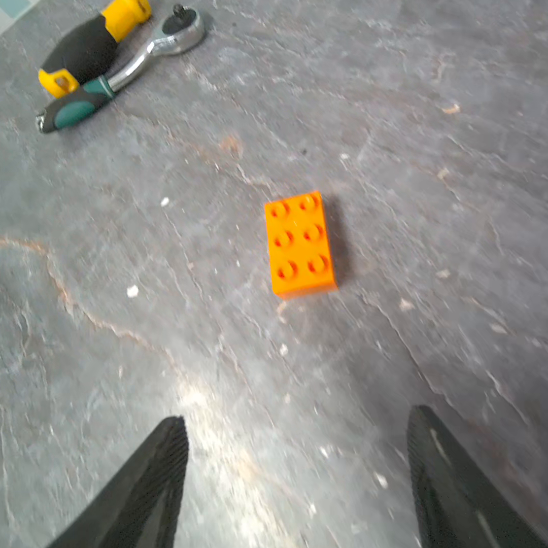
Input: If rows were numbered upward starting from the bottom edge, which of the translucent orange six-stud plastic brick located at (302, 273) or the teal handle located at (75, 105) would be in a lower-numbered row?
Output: the translucent orange six-stud plastic brick
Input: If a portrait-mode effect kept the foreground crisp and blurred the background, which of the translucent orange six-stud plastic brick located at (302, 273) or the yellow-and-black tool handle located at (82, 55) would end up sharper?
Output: the translucent orange six-stud plastic brick
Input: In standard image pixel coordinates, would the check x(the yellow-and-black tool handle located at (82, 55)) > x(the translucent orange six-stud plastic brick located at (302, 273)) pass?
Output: no
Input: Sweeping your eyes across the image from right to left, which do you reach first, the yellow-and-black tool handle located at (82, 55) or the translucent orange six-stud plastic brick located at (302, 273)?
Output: the translucent orange six-stud plastic brick
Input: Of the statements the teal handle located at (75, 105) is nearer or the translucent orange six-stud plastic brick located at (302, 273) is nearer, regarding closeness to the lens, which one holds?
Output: the translucent orange six-stud plastic brick is nearer
